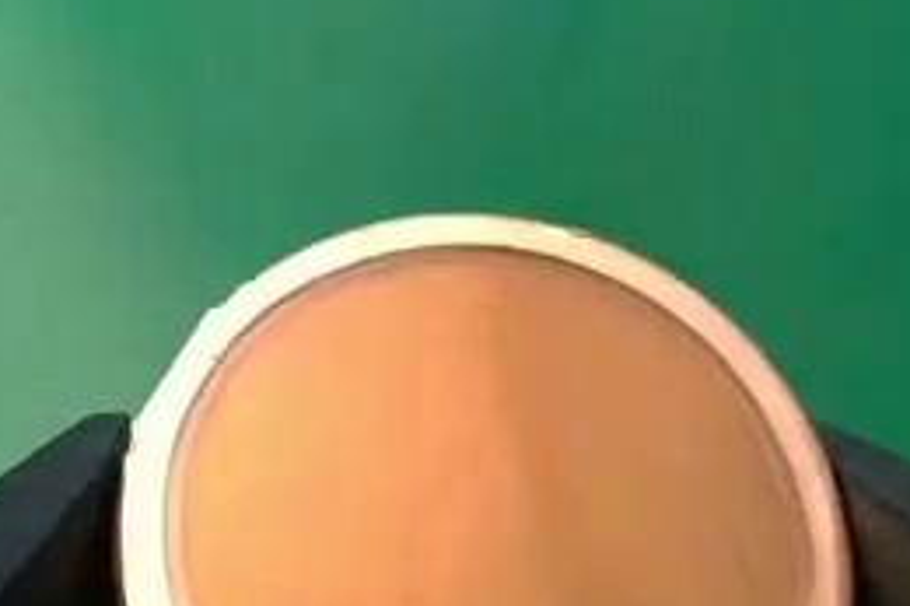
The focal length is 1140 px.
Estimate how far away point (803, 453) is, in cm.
9.0
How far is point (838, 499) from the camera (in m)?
0.089
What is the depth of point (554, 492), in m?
0.091
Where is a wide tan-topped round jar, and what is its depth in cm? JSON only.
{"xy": [488, 551], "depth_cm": 8.8}
